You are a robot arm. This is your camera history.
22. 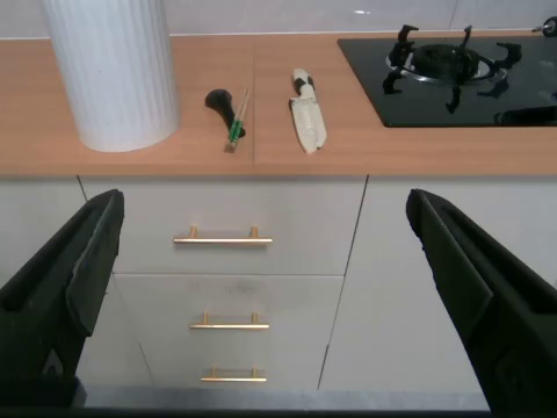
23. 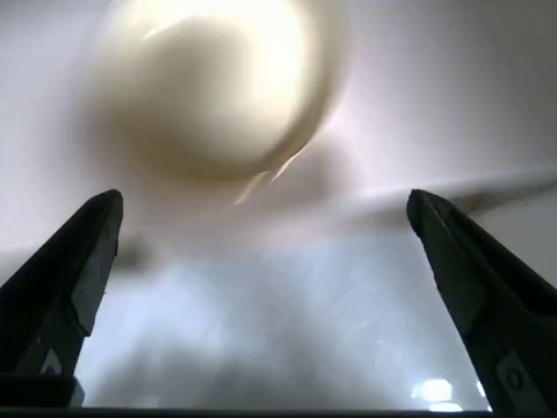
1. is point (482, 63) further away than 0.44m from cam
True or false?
false
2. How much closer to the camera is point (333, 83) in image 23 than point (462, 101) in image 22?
0.374m
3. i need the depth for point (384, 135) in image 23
0.239m
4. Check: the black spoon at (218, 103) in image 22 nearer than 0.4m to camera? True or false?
false
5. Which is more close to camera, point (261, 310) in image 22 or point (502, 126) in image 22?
point (502, 126) in image 22
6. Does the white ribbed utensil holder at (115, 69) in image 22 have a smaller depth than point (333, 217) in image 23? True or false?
false
